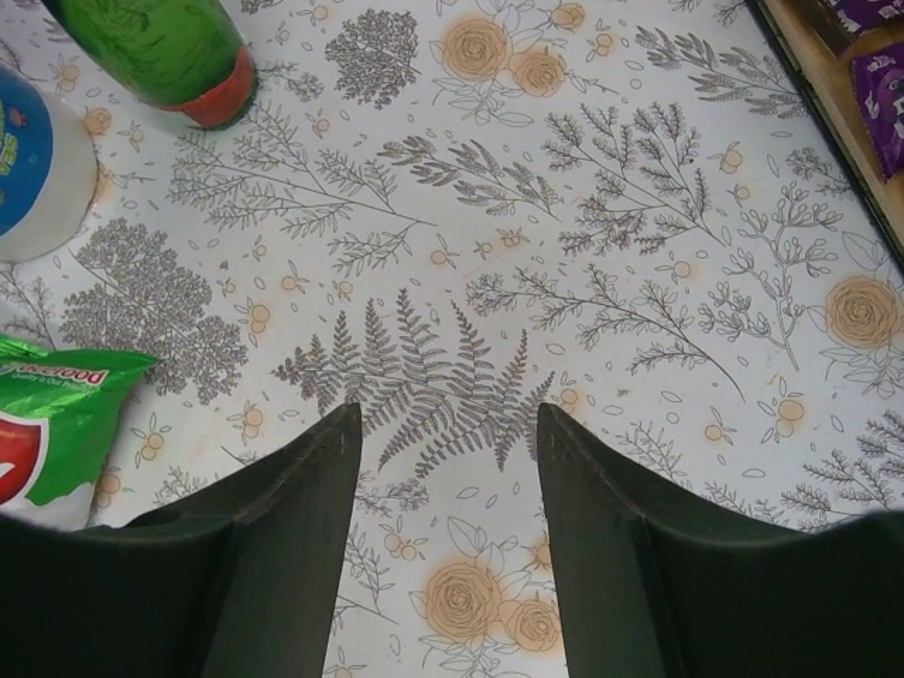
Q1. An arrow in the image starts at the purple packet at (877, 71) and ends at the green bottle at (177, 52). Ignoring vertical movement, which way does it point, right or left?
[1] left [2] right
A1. 1

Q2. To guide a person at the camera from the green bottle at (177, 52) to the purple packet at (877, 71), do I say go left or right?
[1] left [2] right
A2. 2

